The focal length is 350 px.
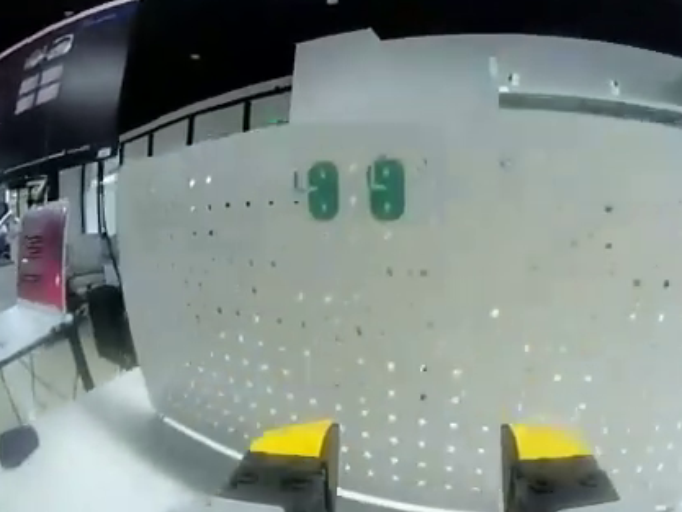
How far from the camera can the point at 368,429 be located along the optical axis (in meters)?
0.278

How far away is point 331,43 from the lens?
2.689 metres

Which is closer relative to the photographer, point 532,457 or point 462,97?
point 532,457

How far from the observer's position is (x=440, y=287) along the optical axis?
0.757 ft

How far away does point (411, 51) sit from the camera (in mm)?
2504

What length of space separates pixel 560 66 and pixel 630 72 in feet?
2.136

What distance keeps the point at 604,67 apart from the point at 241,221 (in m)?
3.047

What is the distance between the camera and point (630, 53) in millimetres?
1734

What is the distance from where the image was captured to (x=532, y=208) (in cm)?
19.6

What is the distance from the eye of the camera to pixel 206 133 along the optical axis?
164.47 inches

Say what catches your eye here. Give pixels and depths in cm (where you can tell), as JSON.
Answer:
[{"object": "display stand", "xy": [35, 287]}, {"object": "pegboard", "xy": [525, 301], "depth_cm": 20.6}]

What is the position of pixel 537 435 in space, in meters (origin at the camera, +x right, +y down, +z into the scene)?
(0.056, 0.055, 0.080)

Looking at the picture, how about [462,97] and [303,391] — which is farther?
[462,97]

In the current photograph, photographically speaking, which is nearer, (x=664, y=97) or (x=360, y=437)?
(x=360, y=437)

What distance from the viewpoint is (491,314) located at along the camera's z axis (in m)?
0.218

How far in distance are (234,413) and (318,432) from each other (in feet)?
1.016

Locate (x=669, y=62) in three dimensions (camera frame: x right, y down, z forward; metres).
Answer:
(2.657, -1.745, 1.568)

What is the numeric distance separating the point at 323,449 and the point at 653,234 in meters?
0.234
